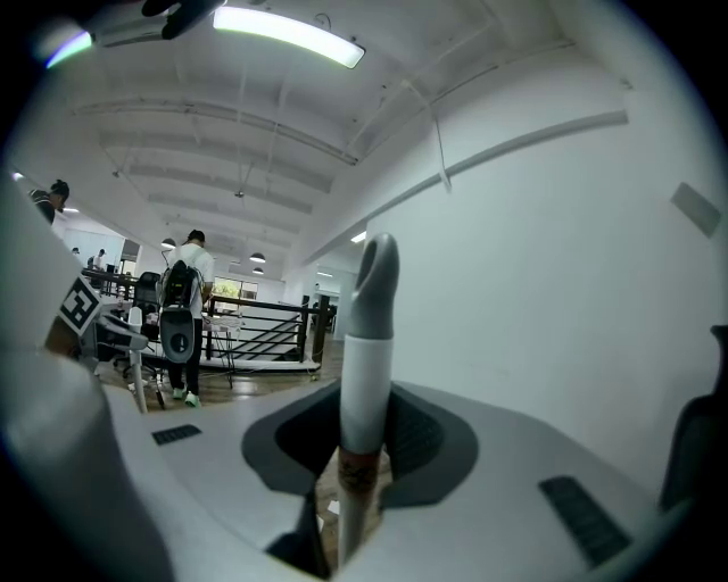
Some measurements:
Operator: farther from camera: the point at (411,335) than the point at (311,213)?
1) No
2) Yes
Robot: 1)
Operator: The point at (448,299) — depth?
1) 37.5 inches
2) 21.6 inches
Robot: 1)
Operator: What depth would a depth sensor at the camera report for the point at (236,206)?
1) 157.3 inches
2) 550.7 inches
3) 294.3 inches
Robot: 1)
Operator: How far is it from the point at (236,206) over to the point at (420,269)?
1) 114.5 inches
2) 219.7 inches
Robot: 2)
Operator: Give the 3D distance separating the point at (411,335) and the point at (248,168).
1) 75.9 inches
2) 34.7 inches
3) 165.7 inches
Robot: 3)
